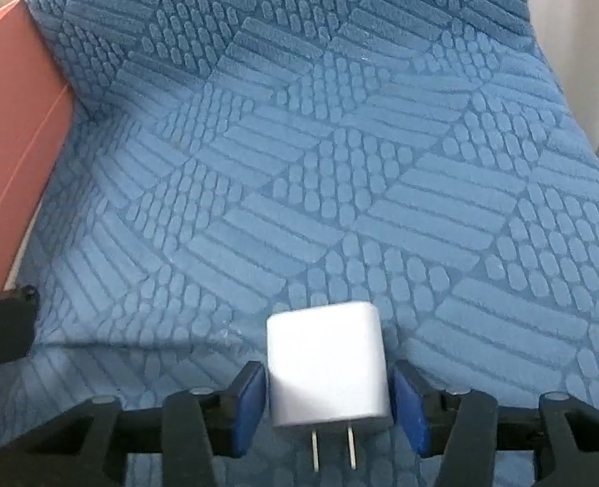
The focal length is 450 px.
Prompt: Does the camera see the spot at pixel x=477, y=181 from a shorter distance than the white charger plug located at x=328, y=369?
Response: Nope.

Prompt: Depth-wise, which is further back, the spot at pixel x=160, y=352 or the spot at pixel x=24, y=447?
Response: The spot at pixel x=160, y=352.

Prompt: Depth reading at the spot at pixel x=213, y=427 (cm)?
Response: 8.8 cm.

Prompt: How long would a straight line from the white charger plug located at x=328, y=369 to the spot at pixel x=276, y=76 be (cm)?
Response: 23.3 cm.

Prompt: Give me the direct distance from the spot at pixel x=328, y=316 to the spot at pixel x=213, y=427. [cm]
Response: 5.2 cm.

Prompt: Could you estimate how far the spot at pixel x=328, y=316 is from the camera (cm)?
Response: 12.9 cm.

